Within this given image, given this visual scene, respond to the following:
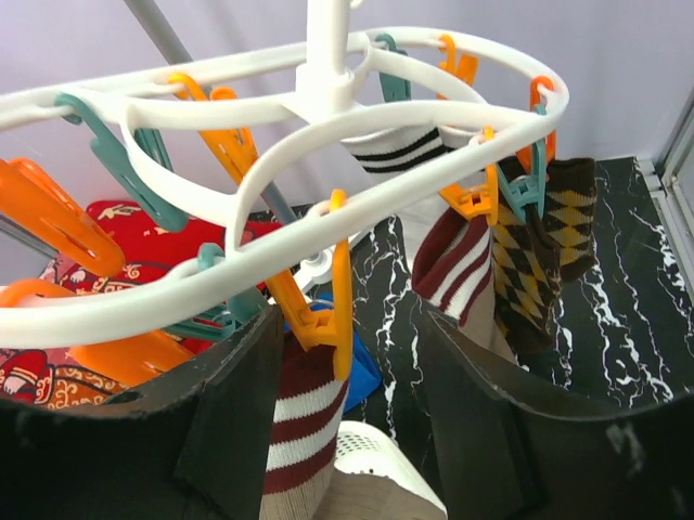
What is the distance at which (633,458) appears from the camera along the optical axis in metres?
0.040

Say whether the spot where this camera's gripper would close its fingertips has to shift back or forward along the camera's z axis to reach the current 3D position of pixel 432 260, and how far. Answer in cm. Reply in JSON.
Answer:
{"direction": "forward", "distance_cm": 9.6}

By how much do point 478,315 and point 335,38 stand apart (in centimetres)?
18.6

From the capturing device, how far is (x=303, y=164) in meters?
0.691

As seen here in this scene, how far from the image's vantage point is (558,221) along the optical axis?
28.9 centimetres

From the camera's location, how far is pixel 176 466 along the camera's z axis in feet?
0.206

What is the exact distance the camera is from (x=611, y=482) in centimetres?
4.4

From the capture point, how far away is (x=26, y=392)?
0.547 metres

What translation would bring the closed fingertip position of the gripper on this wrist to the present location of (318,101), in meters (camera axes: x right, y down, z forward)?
(-0.012, -0.085, 0.022)

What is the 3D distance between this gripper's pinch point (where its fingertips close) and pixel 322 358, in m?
0.023

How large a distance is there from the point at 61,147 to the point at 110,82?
2.075 ft

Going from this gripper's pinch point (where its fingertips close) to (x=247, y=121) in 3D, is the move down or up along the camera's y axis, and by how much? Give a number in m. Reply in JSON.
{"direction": "up", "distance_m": 0.078}

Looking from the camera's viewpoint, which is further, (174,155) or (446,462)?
(174,155)

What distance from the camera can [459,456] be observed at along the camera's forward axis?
0.309ft

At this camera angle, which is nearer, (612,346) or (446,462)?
(446,462)

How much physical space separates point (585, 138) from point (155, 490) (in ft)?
2.325

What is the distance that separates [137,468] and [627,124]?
28.34 inches

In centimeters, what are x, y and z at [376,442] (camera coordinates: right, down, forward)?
(2.9, 20.0, 47.6)

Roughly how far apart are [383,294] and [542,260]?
0.390 meters

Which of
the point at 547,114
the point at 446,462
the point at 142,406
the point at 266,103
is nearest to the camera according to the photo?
the point at 142,406

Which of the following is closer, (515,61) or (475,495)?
(475,495)

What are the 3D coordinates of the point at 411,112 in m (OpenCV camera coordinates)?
(0.026, -0.066, 0.183)

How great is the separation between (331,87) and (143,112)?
0.073 metres

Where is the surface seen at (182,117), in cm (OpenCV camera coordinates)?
(-6.6, -5.7, 16.4)

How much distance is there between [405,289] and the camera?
0.644m

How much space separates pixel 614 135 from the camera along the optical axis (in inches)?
24.23

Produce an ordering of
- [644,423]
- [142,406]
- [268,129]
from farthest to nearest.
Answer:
[268,129] → [142,406] → [644,423]
